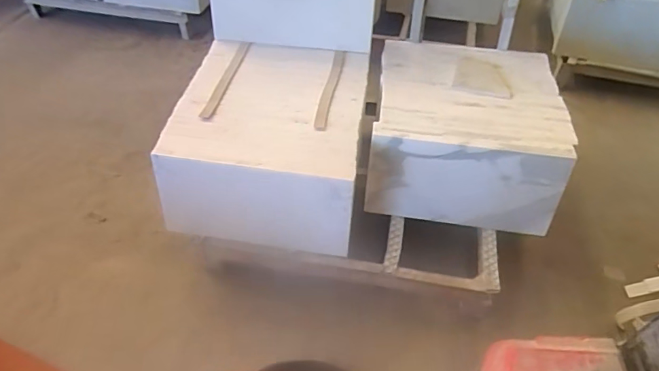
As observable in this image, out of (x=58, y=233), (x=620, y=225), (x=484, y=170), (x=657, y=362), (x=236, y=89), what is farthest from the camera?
(x=58, y=233)

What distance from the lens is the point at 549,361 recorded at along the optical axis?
3.224ft

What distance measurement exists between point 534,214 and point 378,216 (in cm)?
50.9

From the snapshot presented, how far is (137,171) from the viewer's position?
2.094 m

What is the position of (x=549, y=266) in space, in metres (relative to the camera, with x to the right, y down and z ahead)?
(0.821, 0.302, 1.674)

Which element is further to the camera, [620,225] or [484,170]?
[620,225]

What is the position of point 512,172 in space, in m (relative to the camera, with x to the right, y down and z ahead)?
(0.575, -0.039, 1.413)

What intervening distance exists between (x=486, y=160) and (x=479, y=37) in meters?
1.396

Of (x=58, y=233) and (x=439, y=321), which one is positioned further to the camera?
(x=58, y=233)

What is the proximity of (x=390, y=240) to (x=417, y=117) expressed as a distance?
41.7 centimetres

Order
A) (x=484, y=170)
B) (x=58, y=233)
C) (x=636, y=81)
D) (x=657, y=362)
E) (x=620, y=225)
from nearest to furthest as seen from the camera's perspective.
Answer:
(x=657, y=362), (x=484, y=170), (x=620, y=225), (x=58, y=233), (x=636, y=81)

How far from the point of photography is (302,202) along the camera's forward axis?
54.80 inches

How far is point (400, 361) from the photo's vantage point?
5.188 ft

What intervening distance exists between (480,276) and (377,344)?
44.7 centimetres

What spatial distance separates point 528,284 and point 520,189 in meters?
0.382

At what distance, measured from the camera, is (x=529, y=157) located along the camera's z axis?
1393 mm

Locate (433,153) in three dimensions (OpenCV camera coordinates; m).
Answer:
(0.328, -0.101, 1.413)

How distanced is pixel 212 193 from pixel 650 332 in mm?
1218

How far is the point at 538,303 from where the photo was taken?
5.074 ft

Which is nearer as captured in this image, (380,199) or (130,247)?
(380,199)

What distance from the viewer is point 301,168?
132.3cm

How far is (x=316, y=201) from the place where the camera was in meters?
1.381

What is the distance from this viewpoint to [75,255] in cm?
189.6
